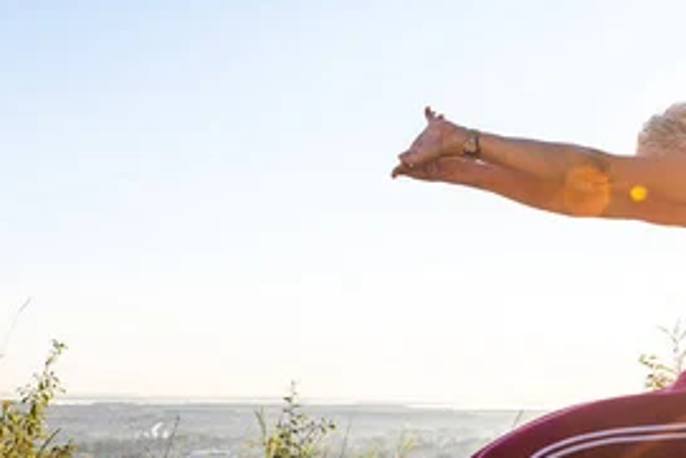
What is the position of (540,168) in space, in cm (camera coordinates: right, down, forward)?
(72, -22, 387)

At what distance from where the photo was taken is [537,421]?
435 cm

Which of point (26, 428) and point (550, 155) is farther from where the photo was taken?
point (26, 428)

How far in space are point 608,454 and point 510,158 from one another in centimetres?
122

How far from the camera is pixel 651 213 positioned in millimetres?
4276

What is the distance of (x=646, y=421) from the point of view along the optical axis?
162 inches

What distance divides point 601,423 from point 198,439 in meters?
4.52

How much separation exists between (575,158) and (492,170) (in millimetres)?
373

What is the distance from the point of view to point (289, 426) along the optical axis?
606 centimetres

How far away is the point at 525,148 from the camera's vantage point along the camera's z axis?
12.7ft

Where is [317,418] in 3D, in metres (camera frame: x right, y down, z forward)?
(-0.15, 1.10, 6.18)

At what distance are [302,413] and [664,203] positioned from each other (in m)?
2.79

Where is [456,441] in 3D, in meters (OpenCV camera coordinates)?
(1.51, 2.81, 14.15)

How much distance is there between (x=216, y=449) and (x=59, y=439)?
3.15 metres

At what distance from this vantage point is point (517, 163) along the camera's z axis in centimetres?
390

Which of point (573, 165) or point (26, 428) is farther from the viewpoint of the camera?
point (26, 428)

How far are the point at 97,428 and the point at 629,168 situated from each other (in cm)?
508

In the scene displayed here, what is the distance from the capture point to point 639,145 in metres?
4.44

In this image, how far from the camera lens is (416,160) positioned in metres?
3.97

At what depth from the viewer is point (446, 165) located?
4080 mm
